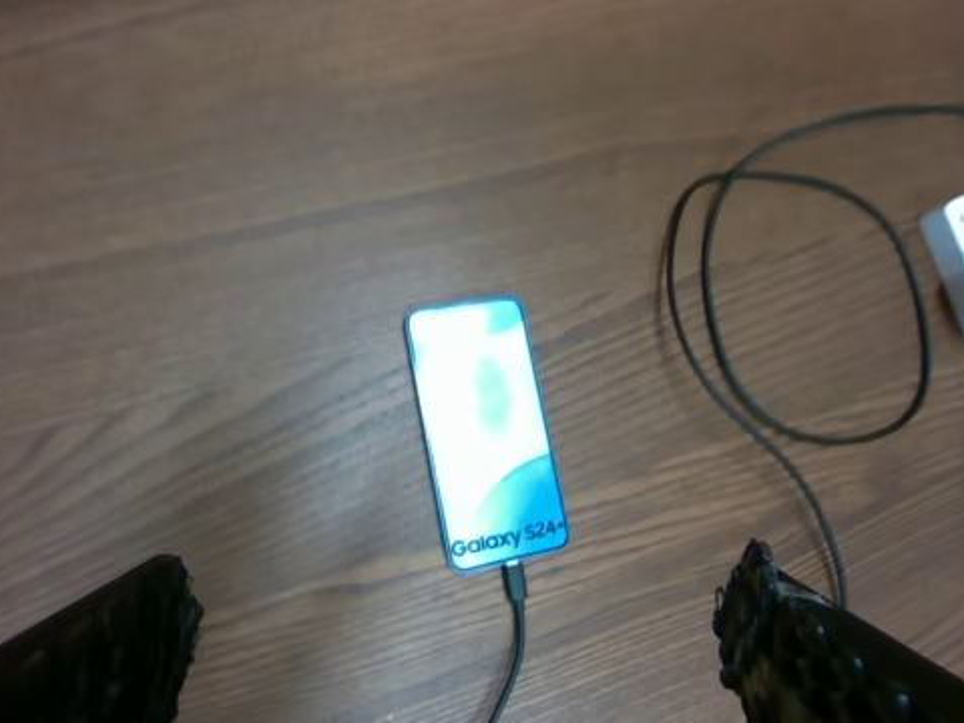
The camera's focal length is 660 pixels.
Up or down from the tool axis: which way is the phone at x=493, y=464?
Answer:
down
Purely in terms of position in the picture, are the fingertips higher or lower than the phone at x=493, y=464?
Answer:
lower
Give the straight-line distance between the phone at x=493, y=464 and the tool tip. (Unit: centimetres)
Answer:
29.9 cm
